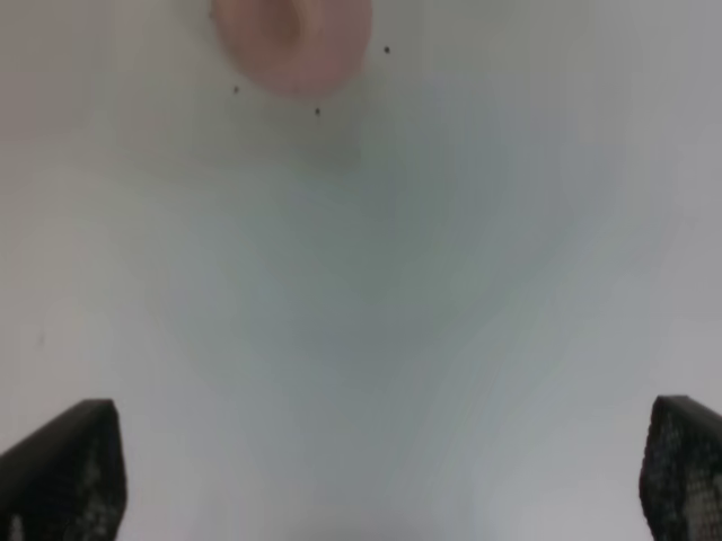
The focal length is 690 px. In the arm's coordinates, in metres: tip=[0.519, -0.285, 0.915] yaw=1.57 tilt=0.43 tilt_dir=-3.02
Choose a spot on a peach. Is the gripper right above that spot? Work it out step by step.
Peach: pixel (295, 44)
Where the gripper would land: (378, 351)
Offset right in the image ≈ -0.033 m
Offset up in the image ≈ 0.125 m
Image right, in the arm's axes = (cos(yaw), sin(yaw)) = (cos(1.57), sin(1.57)) = (0.001, 1.000)
Image up, in the arm's axes = (-sin(yaw), cos(yaw)) = (-1.000, 0.001)
Move = offset right · image right + offset up · image up = -0.033 · (0.001, 1.000) + 0.125 · (-1.000, 0.001) = (-0.125, -0.033) m
Target = tip + move = (0.519, -0.285) + (-0.125, -0.033) = (0.394, -0.318) m
Length of the move = √((-0.125)² + (-0.033)²) = 0.129 m
Lined up (within 0.02 m)? 0.129 ≥ 0.02, so no
